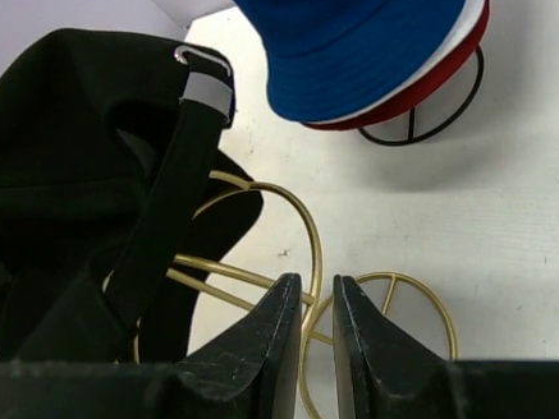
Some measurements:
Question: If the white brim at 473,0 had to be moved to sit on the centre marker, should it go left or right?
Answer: Left.

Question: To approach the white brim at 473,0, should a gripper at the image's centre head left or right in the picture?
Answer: Right.

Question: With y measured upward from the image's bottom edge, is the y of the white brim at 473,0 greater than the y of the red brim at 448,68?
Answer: Yes.

